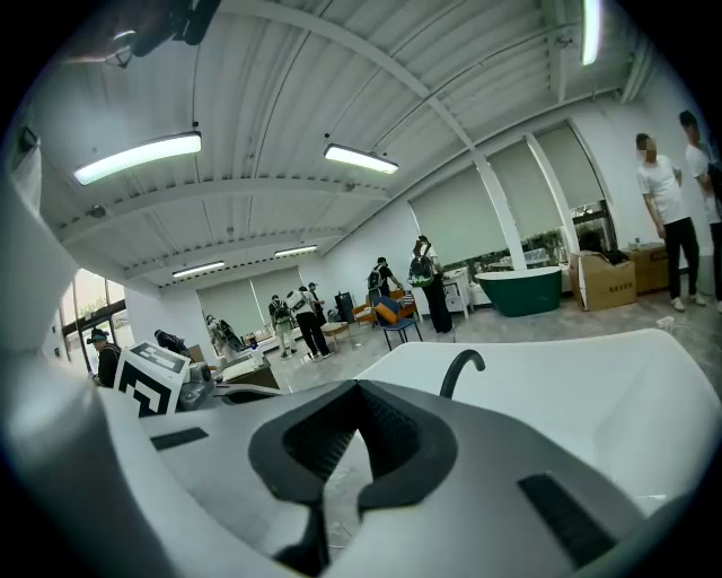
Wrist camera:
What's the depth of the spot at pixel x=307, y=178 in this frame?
around 2.11 metres

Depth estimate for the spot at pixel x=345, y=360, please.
around 2.55 metres

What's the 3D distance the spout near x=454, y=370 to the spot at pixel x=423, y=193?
around 3.59 metres

